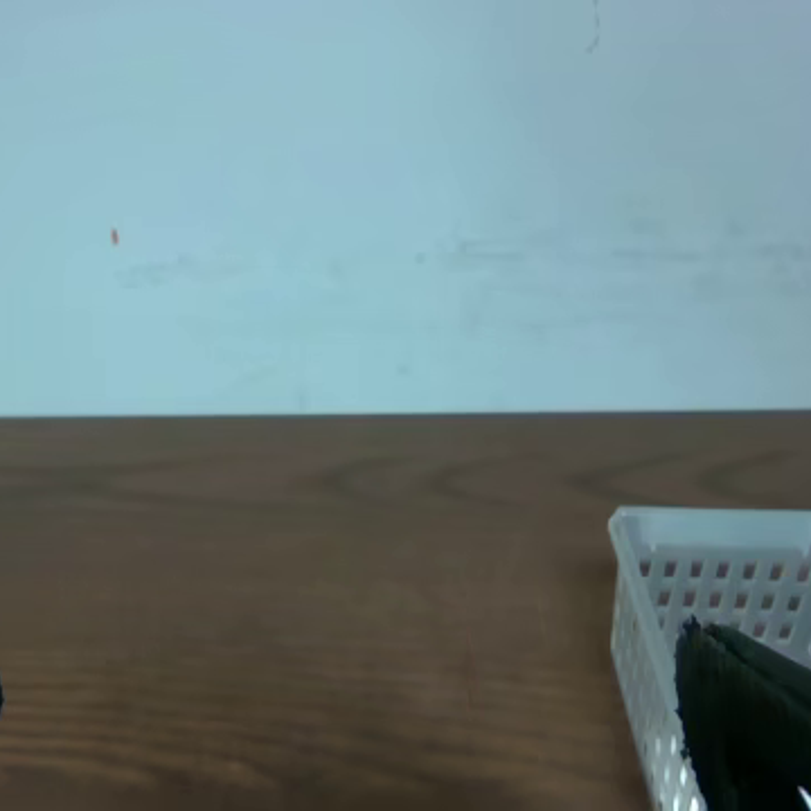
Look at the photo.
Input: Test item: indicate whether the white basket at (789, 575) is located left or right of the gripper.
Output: Confirmed: right.
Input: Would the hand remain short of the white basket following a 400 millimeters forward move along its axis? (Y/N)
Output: N
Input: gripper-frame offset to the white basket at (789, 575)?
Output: Move the gripper 241 millimeters right, 174 millimeters down and 231 millimeters forward.
